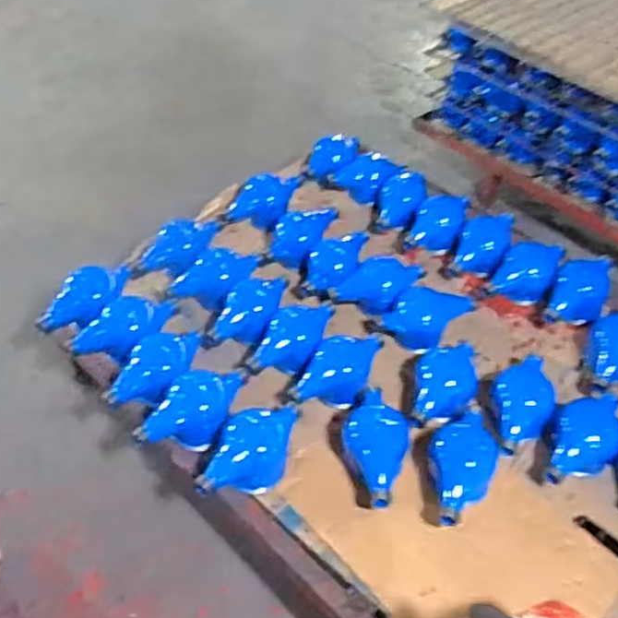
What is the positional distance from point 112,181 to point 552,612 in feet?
4.38

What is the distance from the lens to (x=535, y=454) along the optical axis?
3.065 ft

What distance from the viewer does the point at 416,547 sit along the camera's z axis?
2.775ft

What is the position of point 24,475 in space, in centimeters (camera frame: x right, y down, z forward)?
(-45.7, 26.5, 109.9)

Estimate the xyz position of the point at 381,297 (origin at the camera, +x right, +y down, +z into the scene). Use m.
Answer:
(0.120, -0.020, 1.079)

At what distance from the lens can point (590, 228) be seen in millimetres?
1388

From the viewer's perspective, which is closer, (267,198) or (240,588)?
(240,588)

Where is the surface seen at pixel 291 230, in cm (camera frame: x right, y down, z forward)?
(-3.2, -14.4, 118.2)

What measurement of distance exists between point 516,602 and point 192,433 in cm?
46.0

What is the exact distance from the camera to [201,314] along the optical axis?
43.95 inches

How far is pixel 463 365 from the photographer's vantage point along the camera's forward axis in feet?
3.16

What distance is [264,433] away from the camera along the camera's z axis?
0.86 metres

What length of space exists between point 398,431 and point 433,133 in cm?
93.3

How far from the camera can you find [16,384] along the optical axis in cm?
124.8

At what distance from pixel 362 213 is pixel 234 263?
36.3 cm

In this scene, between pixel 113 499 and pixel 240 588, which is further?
pixel 113 499

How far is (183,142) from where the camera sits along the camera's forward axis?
1724mm

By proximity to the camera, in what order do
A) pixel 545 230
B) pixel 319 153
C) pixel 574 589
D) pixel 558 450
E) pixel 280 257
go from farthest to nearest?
pixel 545 230, pixel 319 153, pixel 280 257, pixel 558 450, pixel 574 589

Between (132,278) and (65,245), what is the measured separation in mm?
426

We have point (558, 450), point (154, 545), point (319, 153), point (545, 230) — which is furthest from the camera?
point (545, 230)

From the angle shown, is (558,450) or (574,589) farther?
(558,450)

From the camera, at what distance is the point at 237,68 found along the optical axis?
77.53 inches

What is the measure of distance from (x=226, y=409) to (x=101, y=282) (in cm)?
32.9
